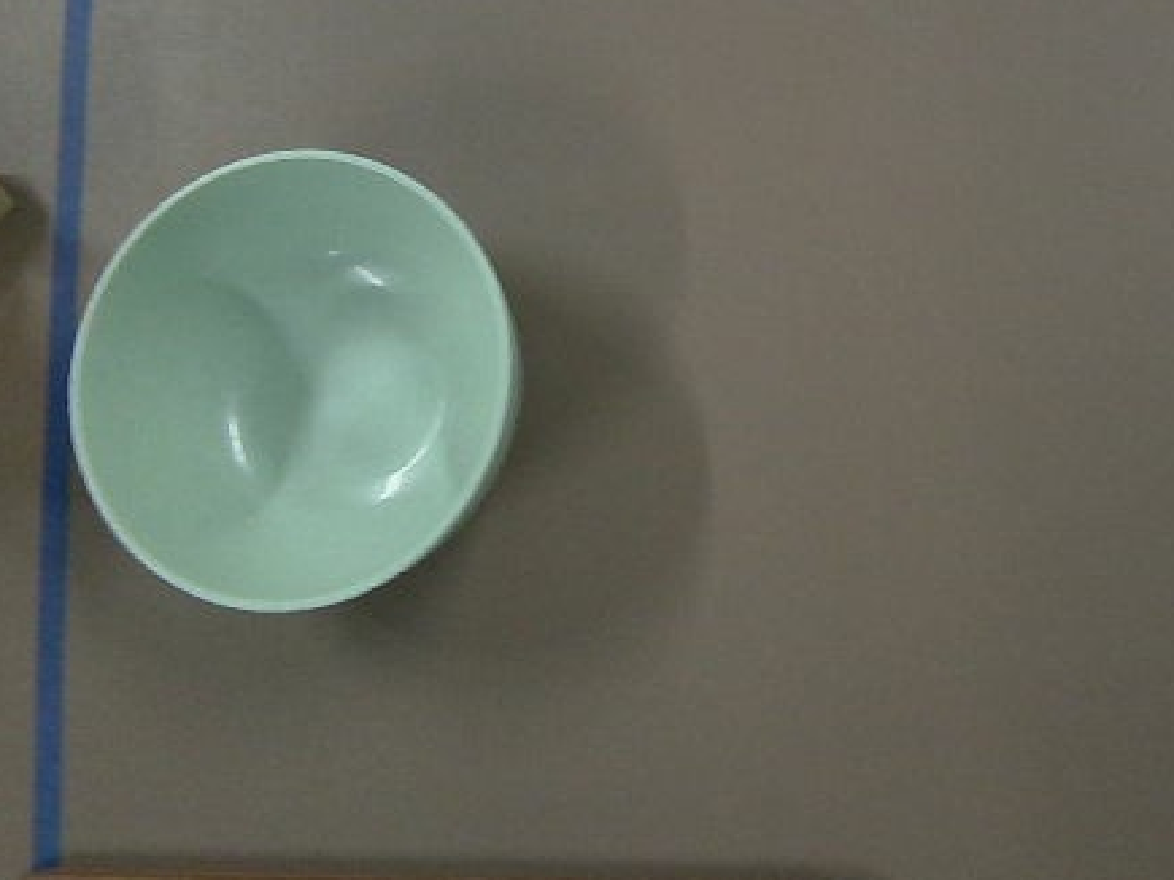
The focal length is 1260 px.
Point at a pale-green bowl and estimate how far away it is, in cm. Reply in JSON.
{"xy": [295, 371], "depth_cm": 41.4}
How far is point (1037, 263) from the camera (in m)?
0.397
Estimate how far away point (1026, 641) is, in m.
0.375
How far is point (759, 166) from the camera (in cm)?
41.5
